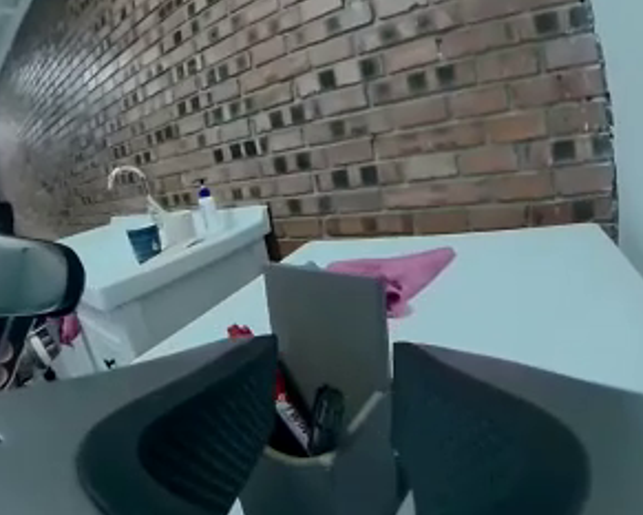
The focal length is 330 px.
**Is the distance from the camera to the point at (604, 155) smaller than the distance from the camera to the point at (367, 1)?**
Yes.

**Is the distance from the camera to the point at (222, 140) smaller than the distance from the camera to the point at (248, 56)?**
No.

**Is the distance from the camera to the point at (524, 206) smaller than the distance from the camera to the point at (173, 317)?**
Yes.

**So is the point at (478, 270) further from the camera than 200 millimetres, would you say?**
Yes.

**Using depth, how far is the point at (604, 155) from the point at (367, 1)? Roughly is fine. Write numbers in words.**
Five hundred eighty-two millimetres.

